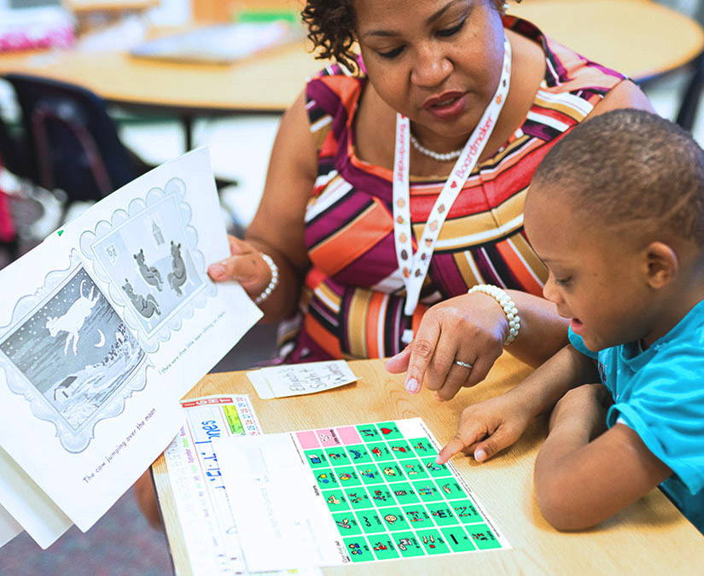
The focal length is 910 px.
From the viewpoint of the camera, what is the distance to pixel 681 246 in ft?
3.29

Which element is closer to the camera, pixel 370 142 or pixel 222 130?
pixel 370 142

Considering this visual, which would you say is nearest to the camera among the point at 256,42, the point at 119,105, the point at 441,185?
the point at 441,185

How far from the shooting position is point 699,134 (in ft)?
19.4

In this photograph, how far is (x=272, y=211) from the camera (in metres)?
1.86

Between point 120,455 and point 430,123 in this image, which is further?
point 430,123

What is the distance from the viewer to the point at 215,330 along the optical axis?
1.37 metres

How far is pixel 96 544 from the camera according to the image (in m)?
2.46

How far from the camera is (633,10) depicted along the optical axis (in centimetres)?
409

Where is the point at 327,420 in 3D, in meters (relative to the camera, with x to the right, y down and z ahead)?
(-0.04, 0.19, 1.29)

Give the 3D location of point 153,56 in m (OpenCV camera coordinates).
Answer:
(-0.73, -0.85, 3.34)

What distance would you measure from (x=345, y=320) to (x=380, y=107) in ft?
1.37

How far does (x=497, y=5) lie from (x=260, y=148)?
4.32 m

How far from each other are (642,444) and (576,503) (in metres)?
0.10

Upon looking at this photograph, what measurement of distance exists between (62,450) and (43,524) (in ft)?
0.28

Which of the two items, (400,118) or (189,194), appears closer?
(189,194)

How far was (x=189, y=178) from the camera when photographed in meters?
1.35

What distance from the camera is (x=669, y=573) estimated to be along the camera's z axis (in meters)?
0.98

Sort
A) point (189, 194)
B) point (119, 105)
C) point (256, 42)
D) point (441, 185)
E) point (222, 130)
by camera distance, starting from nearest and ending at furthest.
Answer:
1. point (189, 194)
2. point (441, 185)
3. point (119, 105)
4. point (256, 42)
5. point (222, 130)

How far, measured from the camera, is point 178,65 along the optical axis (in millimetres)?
3283

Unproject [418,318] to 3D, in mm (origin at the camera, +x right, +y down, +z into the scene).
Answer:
(126, 58, 1711)

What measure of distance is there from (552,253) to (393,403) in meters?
0.39

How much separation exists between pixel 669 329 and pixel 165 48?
2.74m
